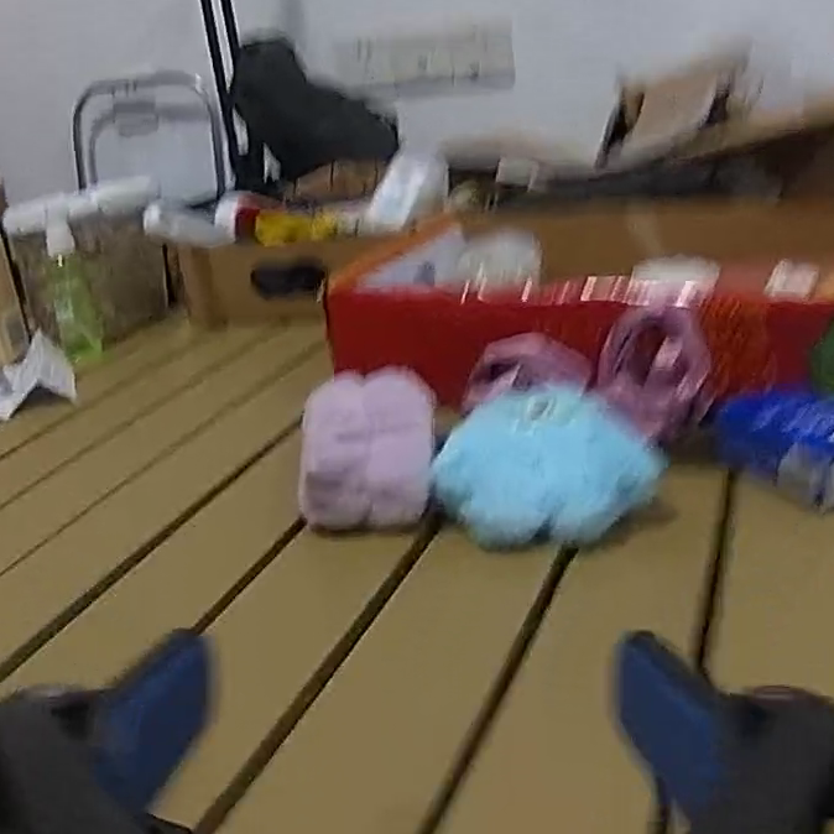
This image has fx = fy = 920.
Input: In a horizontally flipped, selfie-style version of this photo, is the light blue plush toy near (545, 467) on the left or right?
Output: left
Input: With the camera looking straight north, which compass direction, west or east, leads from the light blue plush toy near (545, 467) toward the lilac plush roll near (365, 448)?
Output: west
